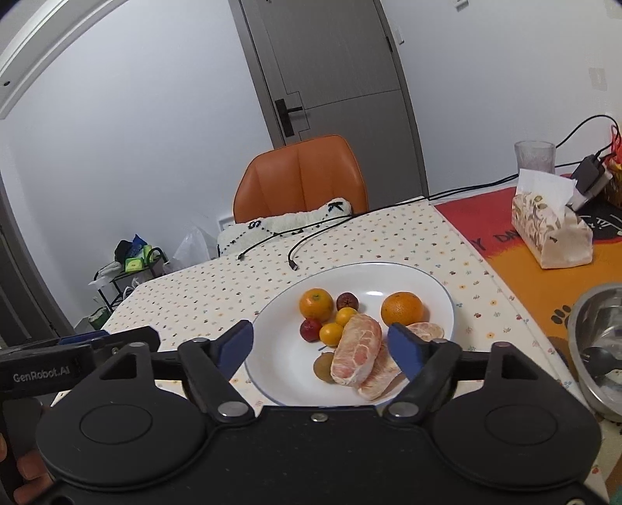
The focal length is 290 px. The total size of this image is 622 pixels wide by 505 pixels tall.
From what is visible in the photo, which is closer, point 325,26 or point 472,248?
point 472,248

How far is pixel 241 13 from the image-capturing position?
1.24m

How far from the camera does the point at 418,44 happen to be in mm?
1123

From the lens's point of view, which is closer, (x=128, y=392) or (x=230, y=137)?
(x=128, y=392)

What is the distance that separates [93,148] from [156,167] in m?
0.60

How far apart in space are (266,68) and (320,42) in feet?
1.19

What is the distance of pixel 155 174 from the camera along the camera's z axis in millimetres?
1667

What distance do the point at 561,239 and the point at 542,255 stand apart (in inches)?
1.36

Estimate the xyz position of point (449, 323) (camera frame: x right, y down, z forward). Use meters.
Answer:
(0.112, 0.058, 0.228)

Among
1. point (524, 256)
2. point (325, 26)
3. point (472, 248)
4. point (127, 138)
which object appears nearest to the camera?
point (524, 256)

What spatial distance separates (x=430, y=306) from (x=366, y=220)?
1.069 feet

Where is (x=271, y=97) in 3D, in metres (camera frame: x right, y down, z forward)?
(-0.287, -0.942, 1.516)

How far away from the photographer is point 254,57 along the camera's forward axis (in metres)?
1.39

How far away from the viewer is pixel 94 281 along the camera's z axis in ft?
5.47

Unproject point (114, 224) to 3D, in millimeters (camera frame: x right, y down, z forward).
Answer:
(-1555, -244, 1780)

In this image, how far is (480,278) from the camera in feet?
1.03

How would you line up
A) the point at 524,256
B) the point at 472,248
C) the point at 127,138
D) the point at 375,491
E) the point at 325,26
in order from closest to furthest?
the point at 375,491 → the point at 524,256 → the point at 472,248 → the point at 325,26 → the point at 127,138

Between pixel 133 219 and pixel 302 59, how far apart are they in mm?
1584

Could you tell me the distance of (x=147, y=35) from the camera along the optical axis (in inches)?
48.35

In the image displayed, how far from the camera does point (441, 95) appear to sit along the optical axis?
1.17 meters

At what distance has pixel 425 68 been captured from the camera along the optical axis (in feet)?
3.91

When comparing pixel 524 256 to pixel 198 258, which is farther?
pixel 198 258

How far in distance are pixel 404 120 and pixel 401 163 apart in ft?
0.93
